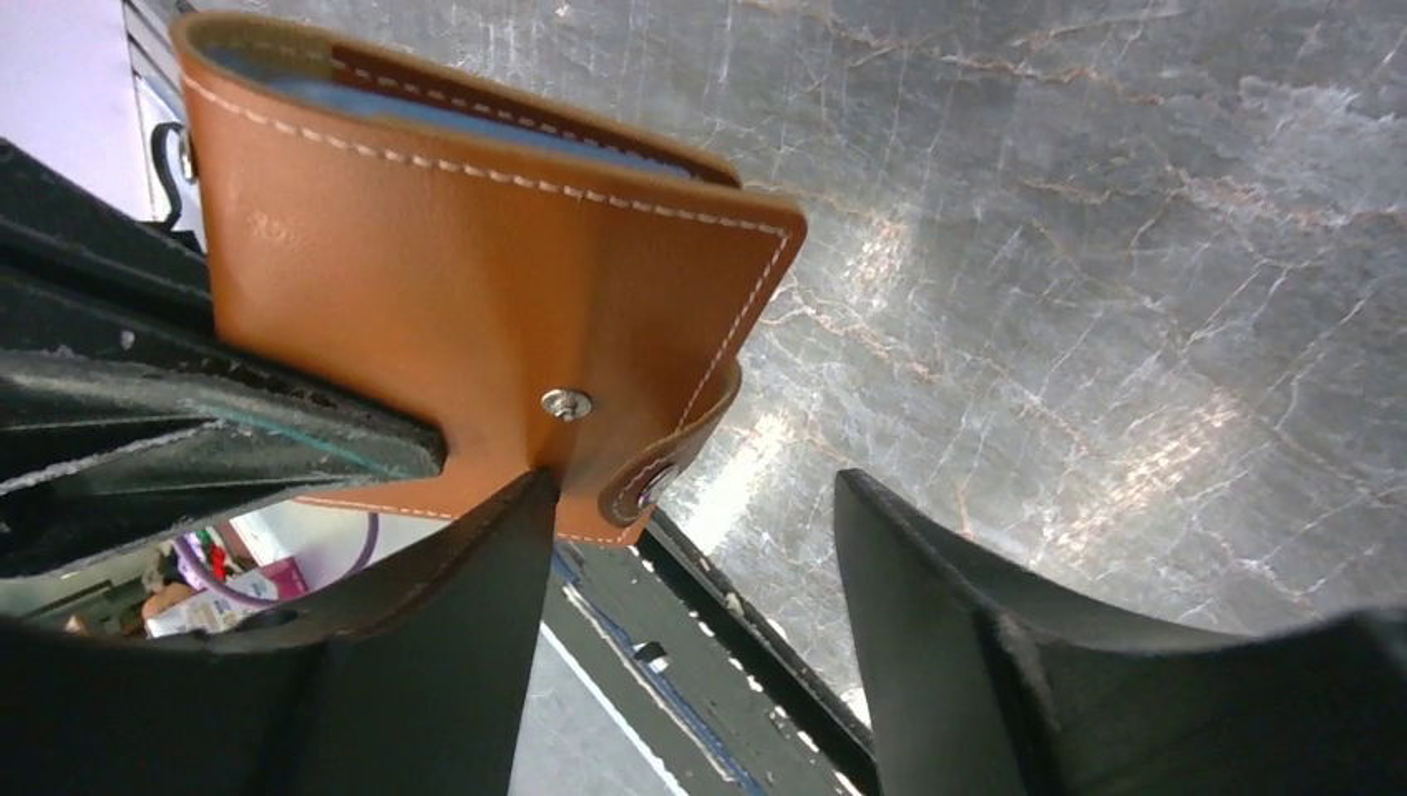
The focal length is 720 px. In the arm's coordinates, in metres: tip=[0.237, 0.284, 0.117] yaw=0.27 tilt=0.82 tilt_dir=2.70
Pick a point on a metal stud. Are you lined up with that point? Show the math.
Metal stud: at (564, 402)
Where the gripper would land, going straight down: (694, 483)
Offset right in the image ≈ -0.008 m
Offset up in the image ≈ 0.025 m
Image right, in the arm's axes = (cos(yaw), sin(yaw)) = (cos(0.27), sin(0.27)) = (0.964, 0.267)
Image up, in the arm's axes = (-sin(yaw), cos(yaw)) = (-0.267, 0.964)
Move = offset right × image right + offset up × image up = -0.008 × (0.964, 0.267) + 0.025 × (-0.267, 0.964) = (-0.014, 0.022) m
New position = tip + move = (0.237, 0.284) + (-0.014, 0.022) = (0.223, 0.306) m
Length of the move = √((-0.014)² + 0.022²) = 0.026 m
Lined up (within 0.02 m)? 0.026 ≥ 0.02, so no
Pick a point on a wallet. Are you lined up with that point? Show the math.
Wallet: at (510, 264)
Where the gripper would land, going straight down: (694, 483)
Offset right in the image ≈ 0.000 m
Offset up in the image ≈ 0.052 m
Image right, in the arm's axes = (cos(yaw), sin(yaw)) = (cos(0.27), sin(0.27)) = (0.964, 0.267)
Image up, in the arm's axes = (-sin(yaw), cos(yaw)) = (-0.267, 0.964)
Move = offset right × image right + offset up × image up = 0.000 × (0.964, 0.267) + 0.052 × (-0.267, 0.964) = (-0.014, 0.050) m
New position = tip + move = (0.237, 0.284) + (-0.014, 0.050) = (0.223, 0.334) m
Length of the move = √((-0.014)² + 0.050²) = 0.052 m
Lined up (within 0.02 m)? 0.052 ≥ 0.02, so no
